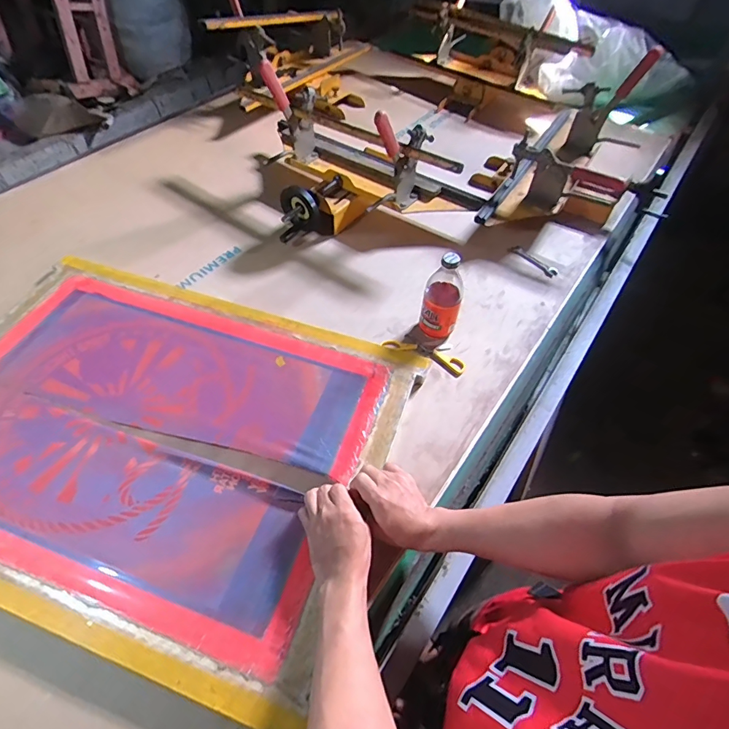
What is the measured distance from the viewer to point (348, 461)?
629 millimetres

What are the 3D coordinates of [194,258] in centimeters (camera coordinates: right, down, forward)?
(-36.5, -22.8, 92.0)

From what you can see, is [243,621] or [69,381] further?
[69,381]

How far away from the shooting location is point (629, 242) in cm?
106.7

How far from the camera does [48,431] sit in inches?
25.32

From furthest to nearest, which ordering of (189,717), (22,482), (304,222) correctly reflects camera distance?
(304,222) > (22,482) > (189,717)

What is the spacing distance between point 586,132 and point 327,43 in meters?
0.83

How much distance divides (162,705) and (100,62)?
2.22 meters

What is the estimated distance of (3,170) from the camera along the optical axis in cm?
150.7

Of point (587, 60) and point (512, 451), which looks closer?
point (512, 451)

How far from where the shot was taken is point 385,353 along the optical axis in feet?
2.42

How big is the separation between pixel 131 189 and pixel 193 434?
2.465ft

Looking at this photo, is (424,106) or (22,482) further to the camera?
(424,106)

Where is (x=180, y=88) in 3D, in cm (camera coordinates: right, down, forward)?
(-79.9, -119.6, 186.0)

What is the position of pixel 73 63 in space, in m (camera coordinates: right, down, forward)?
(-1.115, -1.155, 1.647)

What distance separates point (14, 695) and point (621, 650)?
2.043 feet

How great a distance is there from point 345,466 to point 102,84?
193.1cm

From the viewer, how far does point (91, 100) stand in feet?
5.53

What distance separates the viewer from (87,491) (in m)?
0.59

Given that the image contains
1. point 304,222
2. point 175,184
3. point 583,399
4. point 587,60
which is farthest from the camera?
point 583,399

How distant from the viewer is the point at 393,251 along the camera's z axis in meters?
0.94

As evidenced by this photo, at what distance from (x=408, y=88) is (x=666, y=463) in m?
1.71

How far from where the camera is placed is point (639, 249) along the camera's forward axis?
1061 millimetres
